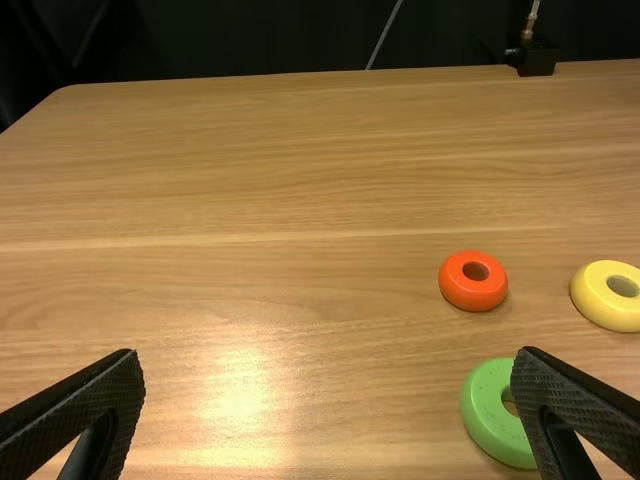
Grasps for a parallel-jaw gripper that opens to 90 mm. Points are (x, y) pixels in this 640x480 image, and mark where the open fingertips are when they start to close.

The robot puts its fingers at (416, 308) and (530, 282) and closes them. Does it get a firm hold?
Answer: Yes

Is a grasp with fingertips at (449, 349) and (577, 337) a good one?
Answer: No

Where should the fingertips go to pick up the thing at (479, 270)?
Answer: [[422, 273], [521, 305]]

